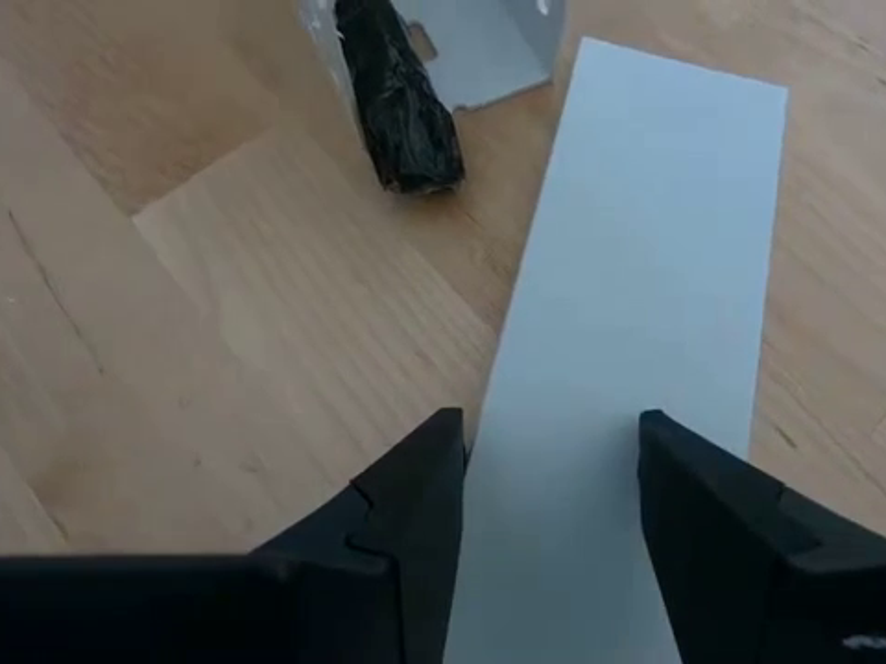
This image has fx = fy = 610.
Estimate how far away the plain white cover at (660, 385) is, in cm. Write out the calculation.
Real size ≈ 5.0 cm
Opposite edges: (500, 346), (753, 409)
Apparent size = √((753 - 500)² + (409 - 346)²) = 261 px
Distance from the camera = focal length · real size / apparent size = 610 · 5.0 / 261 = 11.7 cm
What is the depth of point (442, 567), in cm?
8.3
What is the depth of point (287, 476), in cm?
10.9
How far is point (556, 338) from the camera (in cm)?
11.7
